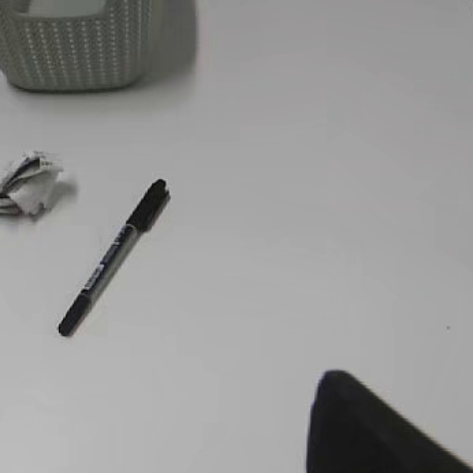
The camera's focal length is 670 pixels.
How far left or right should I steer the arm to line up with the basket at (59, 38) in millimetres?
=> left 57 mm
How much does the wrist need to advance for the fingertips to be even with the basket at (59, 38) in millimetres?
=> ~431 mm
